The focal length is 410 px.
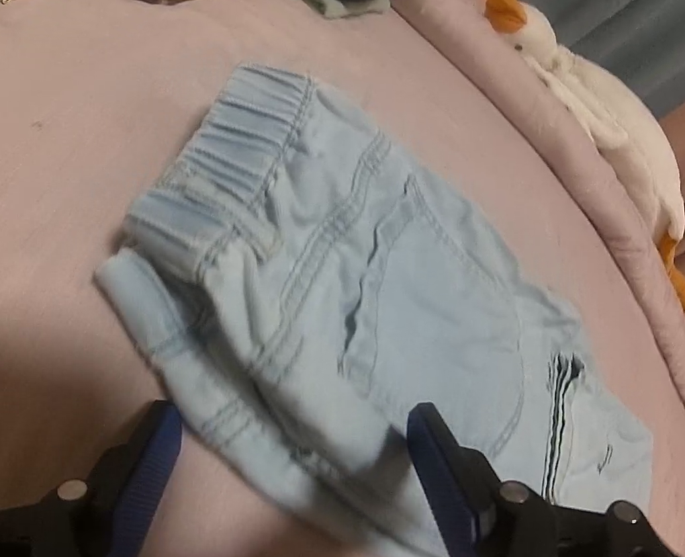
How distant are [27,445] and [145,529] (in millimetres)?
39

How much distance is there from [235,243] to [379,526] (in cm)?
10.3

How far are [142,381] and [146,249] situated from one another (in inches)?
1.49

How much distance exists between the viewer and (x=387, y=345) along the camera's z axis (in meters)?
0.15

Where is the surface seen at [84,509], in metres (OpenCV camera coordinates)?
(-0.048, 0.043, 0.057)

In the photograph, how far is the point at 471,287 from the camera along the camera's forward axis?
0.20 meters

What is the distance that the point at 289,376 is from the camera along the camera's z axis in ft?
0.36

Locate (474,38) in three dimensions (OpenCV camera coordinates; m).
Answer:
(0.188, -0.329, 0.478)

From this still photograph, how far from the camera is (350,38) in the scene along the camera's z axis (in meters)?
0.33

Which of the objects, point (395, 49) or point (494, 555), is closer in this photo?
point (494, 555)

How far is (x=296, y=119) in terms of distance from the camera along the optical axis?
0.14m

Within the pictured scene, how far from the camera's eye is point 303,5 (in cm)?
31.0

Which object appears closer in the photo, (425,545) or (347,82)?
(425,545)

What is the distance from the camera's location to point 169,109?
0.516ft

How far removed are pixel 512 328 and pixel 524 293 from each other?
0.04 metres

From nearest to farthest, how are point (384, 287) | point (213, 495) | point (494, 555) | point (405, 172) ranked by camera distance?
point (494, 555)
point (213, 495)
point (384, 287)
point (405, 172)

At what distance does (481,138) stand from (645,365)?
434mm

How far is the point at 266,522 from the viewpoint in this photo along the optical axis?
0.345 feet

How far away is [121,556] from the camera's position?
2.18 inches

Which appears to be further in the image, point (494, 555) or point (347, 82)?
point (347, 82)

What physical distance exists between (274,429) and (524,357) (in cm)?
16.1

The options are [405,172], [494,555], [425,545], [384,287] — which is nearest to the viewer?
[494,555]

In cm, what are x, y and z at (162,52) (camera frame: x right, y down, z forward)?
(-8.8, -11.7, 17.2)
